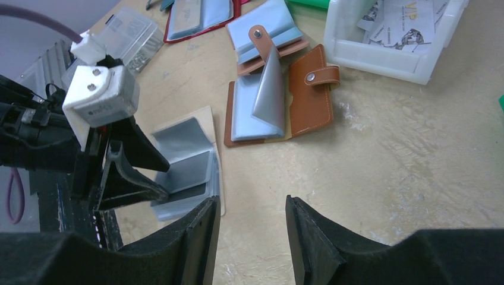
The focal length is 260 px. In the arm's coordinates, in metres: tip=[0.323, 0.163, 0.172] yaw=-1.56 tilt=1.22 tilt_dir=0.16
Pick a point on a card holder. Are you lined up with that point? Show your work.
Card holder: at (308, 77)
Spot straight below the gripper: (306, 238)
Error right in the picture ≈ 0.030 m
Error up in the picture ≈ 0.166 m
Picture right, in the arm's axes = (cos(yaw), sin(yaw)) = (cos(-1.56), sin(-1.56)) = (0.011, -1.000)
Picture up, in the arm's axes = (-sin(yaw), cos(yaw)) = (1.000, 0.011)
Move = error right * picture right + error up * picture up = 0.030 * (0.011, -1.000) + 0.166 * (1.000, 0.011) = (0.166, -0.028) m
Goal = tip + move = (0.323, 0.163) + (0.166, -0.028) = (0.489, 0.135) m
Length of the move = sqrt(0.166^2 + (-0.028)^2) = 0.168 m
Lined up (within 0.02 m)? 0.168 >= 0.02, so no
